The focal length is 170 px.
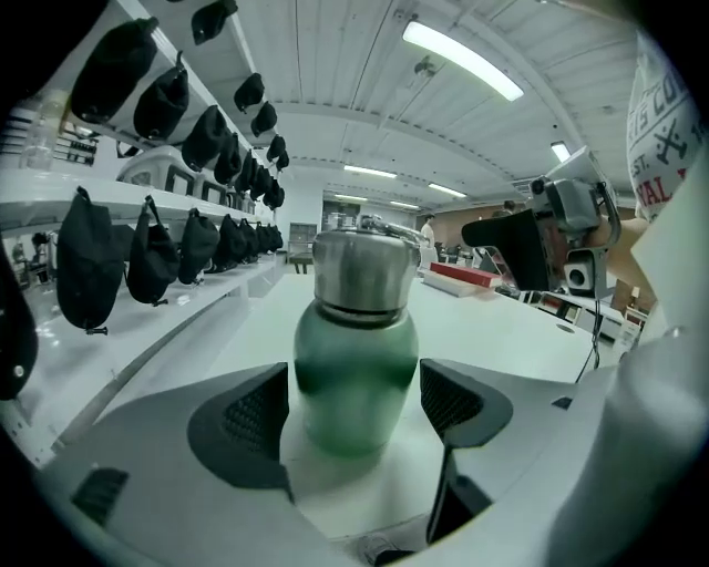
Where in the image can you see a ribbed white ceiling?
[334, 66]

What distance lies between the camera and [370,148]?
3009mm

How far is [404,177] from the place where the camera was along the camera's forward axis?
4.197 metres

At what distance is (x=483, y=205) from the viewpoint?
3.953m

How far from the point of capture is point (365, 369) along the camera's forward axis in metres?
0.074

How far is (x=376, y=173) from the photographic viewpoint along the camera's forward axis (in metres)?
3.422

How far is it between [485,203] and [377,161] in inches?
132.64

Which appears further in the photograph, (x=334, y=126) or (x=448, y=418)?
(x=334, y=126)

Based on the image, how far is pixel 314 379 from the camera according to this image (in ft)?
0.263

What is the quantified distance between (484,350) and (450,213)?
6.090m

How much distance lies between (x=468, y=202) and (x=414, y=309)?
5906 millimetres

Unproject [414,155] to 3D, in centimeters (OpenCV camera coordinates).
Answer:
(126.0, -271.2, 298.8)

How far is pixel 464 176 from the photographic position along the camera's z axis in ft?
11.102

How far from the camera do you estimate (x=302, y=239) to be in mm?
5126

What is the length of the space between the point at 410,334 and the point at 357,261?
5.0 centimetres

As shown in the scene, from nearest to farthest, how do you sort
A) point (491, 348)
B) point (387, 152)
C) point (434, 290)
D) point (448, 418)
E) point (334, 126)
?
point (448, 418) < point (491, 348) < point (434, 290) < point (334, 126) < point (387, 152)

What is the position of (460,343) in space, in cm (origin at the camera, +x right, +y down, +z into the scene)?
(16.3, 9.8, 22.9)

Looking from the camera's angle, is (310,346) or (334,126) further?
(334,126)
